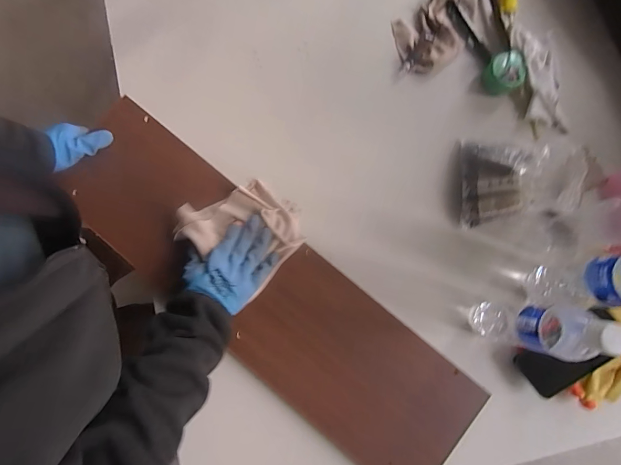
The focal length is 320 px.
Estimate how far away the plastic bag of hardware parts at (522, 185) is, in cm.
53.6
